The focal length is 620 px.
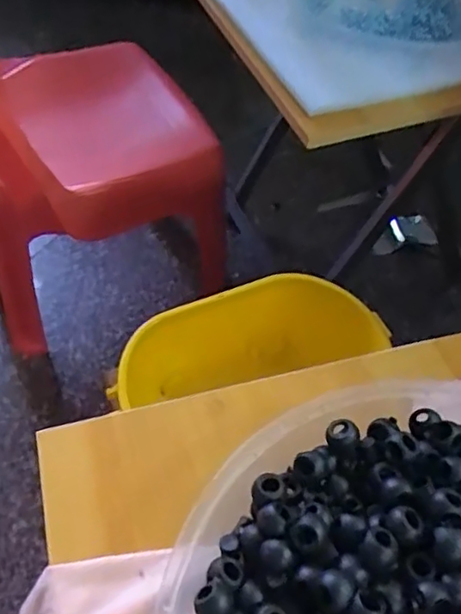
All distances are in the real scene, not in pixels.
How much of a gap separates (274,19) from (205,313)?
11.61 inches

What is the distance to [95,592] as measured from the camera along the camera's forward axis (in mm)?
271

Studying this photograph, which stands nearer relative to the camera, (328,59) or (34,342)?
(328,59)

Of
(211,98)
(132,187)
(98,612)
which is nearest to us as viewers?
(98,612)

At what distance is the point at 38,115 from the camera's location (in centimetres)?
91.5

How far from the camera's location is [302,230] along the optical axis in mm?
1256

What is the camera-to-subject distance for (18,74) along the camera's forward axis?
882mm

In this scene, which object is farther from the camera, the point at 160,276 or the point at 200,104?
the point at 200,104

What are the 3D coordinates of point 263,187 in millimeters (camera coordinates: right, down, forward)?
(63, -228, 1163)

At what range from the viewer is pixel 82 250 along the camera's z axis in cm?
111.1

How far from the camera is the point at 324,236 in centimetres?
127.3

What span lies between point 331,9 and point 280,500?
479 mm

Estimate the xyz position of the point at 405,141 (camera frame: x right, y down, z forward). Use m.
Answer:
(0.328, -0.311, 1.145)

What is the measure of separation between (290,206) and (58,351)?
532 mm

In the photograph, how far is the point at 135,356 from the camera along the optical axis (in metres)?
0.540

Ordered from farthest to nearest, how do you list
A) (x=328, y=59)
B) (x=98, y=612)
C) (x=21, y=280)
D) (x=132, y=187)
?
(x=21, y=280), (x=132, y=187), (x=328, y=59), (x=98, y=612)

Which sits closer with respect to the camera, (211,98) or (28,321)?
(28,321)

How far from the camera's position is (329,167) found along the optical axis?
116.4 centimetres

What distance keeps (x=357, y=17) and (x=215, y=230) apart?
1.687 feet

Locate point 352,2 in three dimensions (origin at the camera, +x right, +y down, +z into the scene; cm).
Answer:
(11.7, -29.3, 58.4)

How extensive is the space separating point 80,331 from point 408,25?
0.660 m

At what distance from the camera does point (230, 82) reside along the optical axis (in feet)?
4.330

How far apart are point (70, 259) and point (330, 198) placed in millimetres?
513
